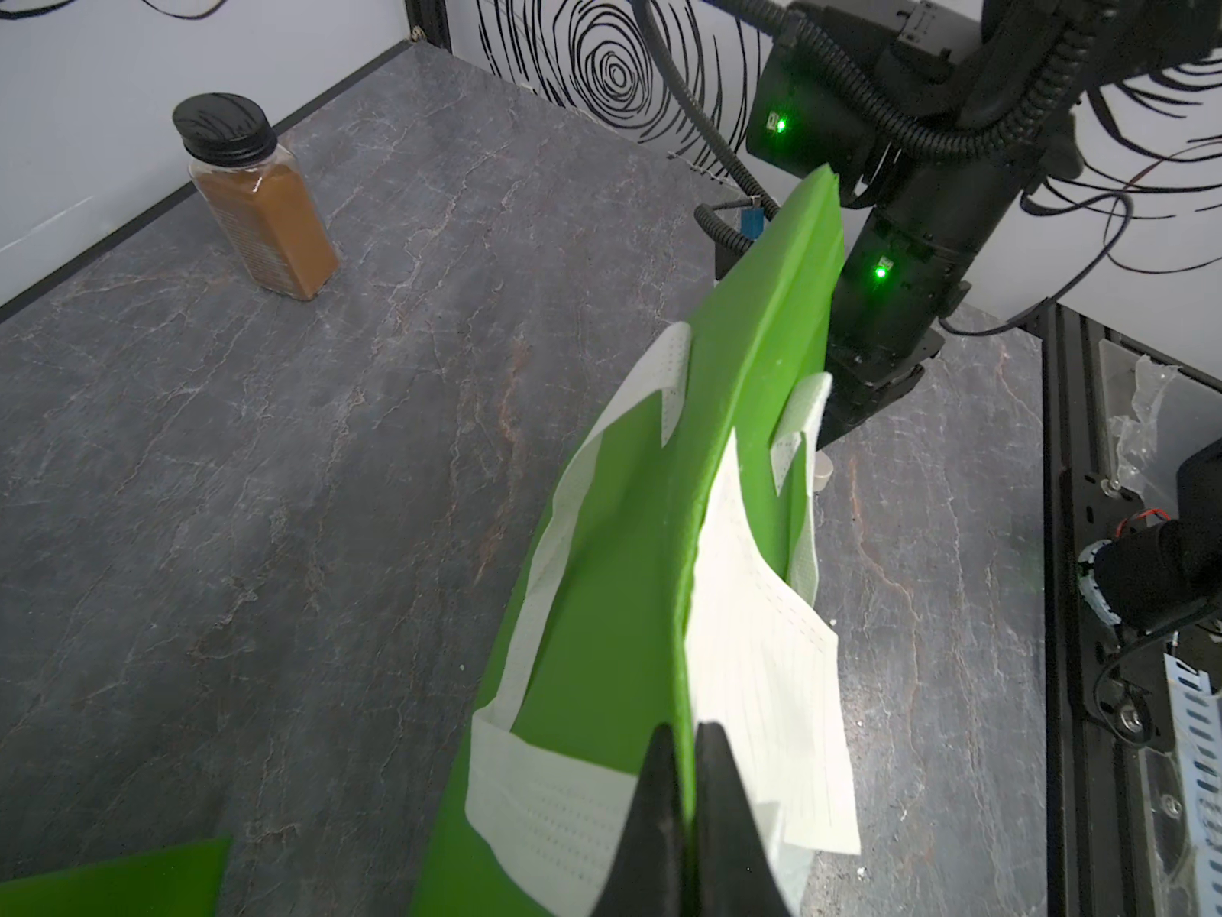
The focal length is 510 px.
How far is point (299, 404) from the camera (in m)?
0.329
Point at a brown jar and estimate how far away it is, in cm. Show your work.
Pixel: (245, 170)
Edges: (216, 219), (299, 168)
Apparent size = sqrt((299 - 216)^2 + (219 - 168)^2) = 97 px
Actual size ≈ 5.6 cm
Distance from the camera = focal length * actual size / apparent size = 510 * 5.6 / 97 = 29.4 cm
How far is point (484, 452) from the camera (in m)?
0.342
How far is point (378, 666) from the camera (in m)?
0.275
